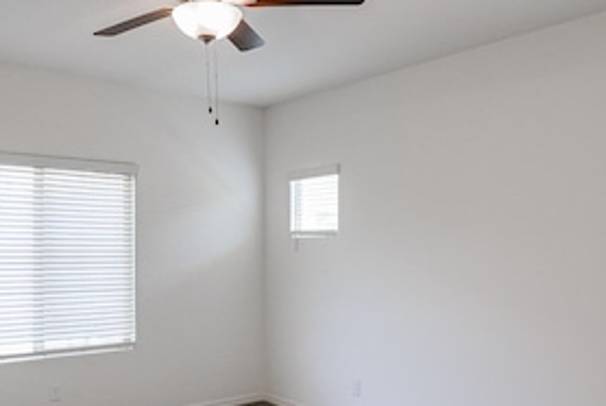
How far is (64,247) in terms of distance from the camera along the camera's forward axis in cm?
457

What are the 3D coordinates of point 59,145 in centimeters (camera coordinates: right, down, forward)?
(-179, -42, 457)

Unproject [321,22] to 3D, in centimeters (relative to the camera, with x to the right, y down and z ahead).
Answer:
(8, -100, 375)

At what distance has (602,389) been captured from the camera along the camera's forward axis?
358 centimetres

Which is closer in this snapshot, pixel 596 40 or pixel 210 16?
pixel 210 16

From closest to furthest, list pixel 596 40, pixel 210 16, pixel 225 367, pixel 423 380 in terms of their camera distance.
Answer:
pixel 210 16 → pixel 596 40 → pixel 423 380 → pixel 225 367

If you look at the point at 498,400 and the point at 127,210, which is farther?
the point at 127,210

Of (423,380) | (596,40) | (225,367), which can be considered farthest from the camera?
(225,367)

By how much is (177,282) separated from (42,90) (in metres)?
1.81

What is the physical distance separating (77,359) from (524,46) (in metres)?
3.67

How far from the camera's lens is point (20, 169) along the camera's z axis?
14.4 ft

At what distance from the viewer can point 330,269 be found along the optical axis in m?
5.17

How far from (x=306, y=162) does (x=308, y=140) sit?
7.1 inches

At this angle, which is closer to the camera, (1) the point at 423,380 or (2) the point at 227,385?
(1) the point at 423,380

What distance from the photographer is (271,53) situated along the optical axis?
14.0ft

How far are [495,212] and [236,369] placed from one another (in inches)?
104

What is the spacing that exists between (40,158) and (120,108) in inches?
30.6

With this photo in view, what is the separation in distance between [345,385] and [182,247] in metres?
1.72

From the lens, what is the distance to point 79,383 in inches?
178

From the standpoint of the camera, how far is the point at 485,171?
166 inches

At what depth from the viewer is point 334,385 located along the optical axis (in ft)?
16.6

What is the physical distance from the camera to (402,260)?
4650mm

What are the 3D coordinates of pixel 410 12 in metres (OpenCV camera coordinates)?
(0.56, -1.02, 3.65)
